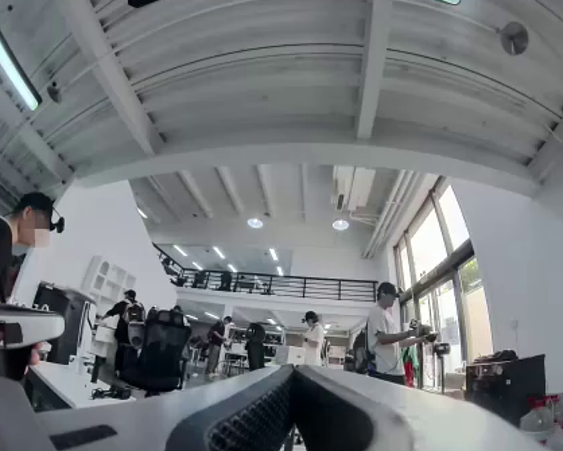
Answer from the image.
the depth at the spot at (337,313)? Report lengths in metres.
About 6.46 m from the camera.
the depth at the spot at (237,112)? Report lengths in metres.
About 1.79 m from the camera.
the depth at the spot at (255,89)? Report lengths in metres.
About 1.60 m from the camera.
